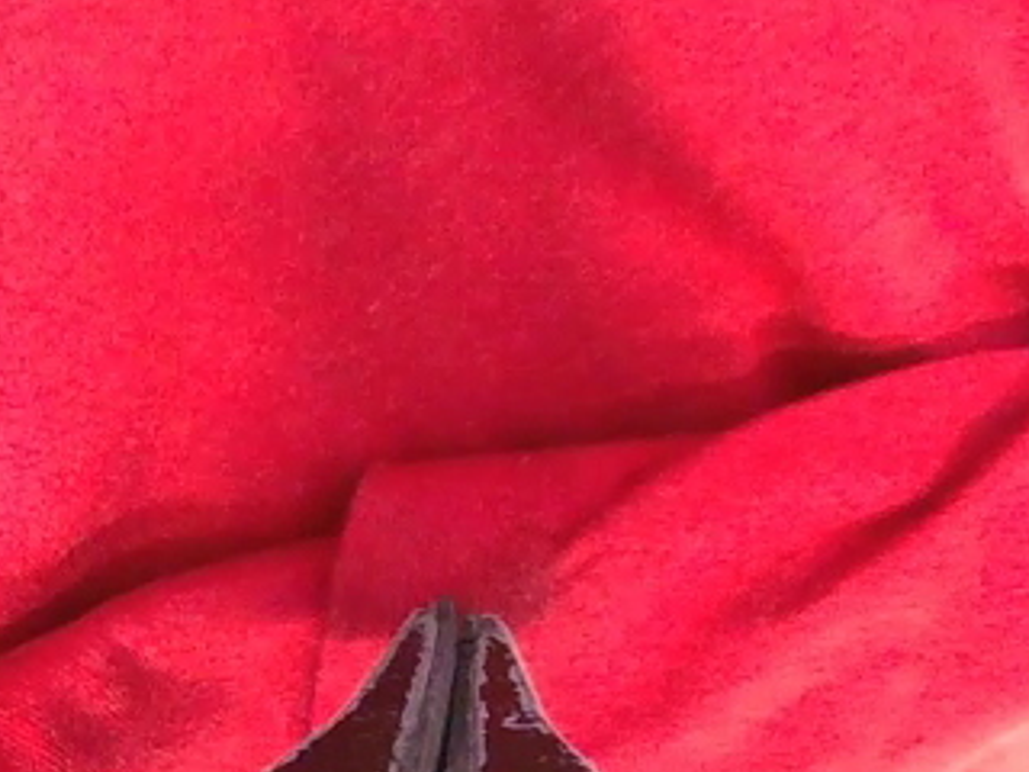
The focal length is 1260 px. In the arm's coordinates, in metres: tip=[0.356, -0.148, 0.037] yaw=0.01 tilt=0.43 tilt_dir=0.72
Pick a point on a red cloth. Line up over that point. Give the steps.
Red cloth: at (136, 204)
Spot straight below the gripper: (442, 598)
Error right in the image: about -0.027 m
Error up in the image: about 0.052 m
Image right, in the arm's axes = (cos(yaw), sin(yaw)) = (cos(0.01), sin(0.01)) = (1.000, 0.010)
Image up, in the arm's axes = (-sin(yaw), cos(yaw)) = (-0.010, 1.000)
Move = error right * image right + error up * image up = -0.027 * (1.000, 0.010) + 0.052 * (-0.010, 1.000) = (-0.028, 0.052) m
Goal = tip + move = (0.356, -0.148) + (-0.028, 0.052) = (0.328, -0.096) m
Length of the move = sqrt((-0.028)^2 + 0.052^2) = 0.059 m
Lined up to begin with (within 0.02 m)? 0.059 >= 0.02, so no
